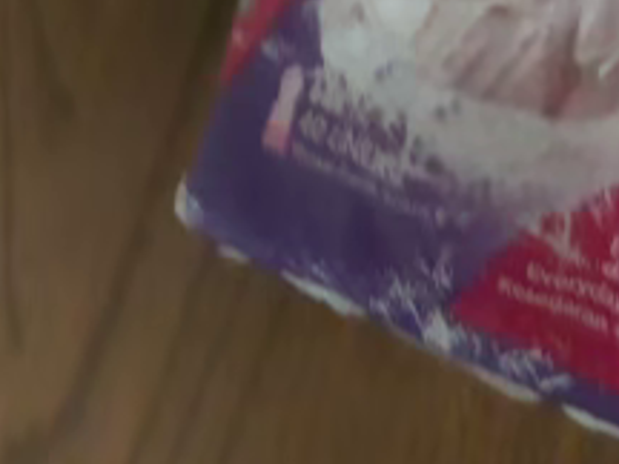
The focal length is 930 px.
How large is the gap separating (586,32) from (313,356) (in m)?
0.12

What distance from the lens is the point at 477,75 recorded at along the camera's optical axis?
0.518 ft

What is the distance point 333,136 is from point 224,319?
0.10m

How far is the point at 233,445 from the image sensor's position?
25.7 centimetres

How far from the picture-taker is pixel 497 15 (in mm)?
156

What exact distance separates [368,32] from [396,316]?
0.169 ft

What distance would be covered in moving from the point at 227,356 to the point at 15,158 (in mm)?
104

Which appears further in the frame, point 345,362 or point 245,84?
point 345,362

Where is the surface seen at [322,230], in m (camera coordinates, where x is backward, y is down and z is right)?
(-0.178, 0.000, 0.002)

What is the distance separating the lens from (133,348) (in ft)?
0.90

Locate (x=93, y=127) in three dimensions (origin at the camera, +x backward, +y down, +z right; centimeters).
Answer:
(-28.3, -3.3, -6.7)

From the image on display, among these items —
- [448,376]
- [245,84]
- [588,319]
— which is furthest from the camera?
[448,376]

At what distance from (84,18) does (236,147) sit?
123 millimetres

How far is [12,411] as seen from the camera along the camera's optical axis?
29.9 centimetres

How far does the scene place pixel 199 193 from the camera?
0.644 feet

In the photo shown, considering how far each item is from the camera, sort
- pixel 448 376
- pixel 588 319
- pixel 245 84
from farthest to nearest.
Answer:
pixel 448 376
pixel 245 84
pixel 588 319

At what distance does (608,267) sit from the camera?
0.15 m

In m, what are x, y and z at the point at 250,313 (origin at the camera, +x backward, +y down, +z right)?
(-0.254, 0.022, -0.016)

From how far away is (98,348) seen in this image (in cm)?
28.1

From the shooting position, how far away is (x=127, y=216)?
0.905 ft

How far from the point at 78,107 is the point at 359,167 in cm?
14.4

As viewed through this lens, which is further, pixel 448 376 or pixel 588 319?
pixel 448 376
